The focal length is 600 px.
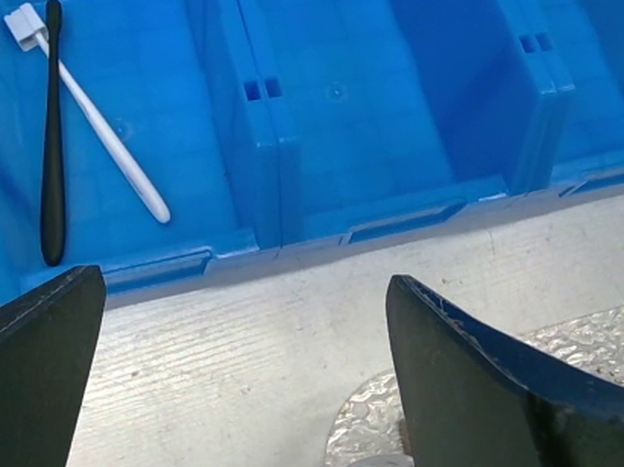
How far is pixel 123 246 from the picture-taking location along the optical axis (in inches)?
14.38

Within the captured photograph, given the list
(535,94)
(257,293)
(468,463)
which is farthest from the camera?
(257,293)

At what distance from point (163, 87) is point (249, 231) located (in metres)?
0.14

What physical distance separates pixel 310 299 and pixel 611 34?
305 millimetres

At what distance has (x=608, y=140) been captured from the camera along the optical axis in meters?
0.45

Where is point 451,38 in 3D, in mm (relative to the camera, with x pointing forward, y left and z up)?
(383, -88, 124)

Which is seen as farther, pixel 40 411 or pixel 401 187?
pixel 401 187

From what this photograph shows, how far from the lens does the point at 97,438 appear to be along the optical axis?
0.33m

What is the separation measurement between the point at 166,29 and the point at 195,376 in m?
0.24

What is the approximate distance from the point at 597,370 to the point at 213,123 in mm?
295

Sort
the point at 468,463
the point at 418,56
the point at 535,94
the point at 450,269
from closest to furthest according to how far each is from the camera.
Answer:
1. the point at 468,463
2. the point at 535,94
3. the point at 450,269
4. the point at 418,56

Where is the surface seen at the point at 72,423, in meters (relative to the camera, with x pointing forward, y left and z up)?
(0.127, 0.052, -0.041)

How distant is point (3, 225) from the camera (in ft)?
0.94

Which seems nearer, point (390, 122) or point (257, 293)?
point (257, 293)

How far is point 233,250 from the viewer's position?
32.0 cm

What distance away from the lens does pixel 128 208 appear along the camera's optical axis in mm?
372

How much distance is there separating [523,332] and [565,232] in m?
0.08

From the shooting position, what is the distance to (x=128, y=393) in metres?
0.34

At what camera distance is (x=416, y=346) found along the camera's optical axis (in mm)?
123

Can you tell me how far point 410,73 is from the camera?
1.424 feet

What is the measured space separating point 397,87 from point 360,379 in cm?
20.5

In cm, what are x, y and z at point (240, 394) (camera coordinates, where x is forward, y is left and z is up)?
(35.4, 4.3, -9.5)

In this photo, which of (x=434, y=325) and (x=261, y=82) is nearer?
(x=434, y=325)
